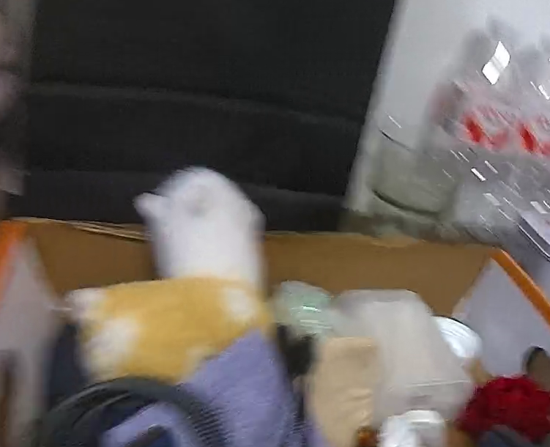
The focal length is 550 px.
Q: Between the surface at (472, 248) and the surface at (129, 296), what's closest to the camera?
A: surface at (129, 296)
Q: Between the surface at (86, 261) and the surface at (176, 259), what's closest to the camera?
A: surface at (176, 259)
Q: Between the surface at (106, 218) and the surface at (486, 62), what's closest to the camera?
A: surface at (106, 218)
Q: How much distance lies between the surface at (176, 259) and the surface at (129, 296), point to point? Measure in cm. Leave out the unit.
A: 4.8
Q: Distance of the surface at (523, 355) relative to the surface at (486, 62)? Measure in cm. Leave out the unit.
A: 29.0
Q: distance from camera to the surface at (523, 355)? Measure in cm. Leave out the unit.
A: 32.9
Q: distance from the surface at (86, 261) to the surface at (472, 248)? Measure in cm. Leave out the unit.
A: 26.2
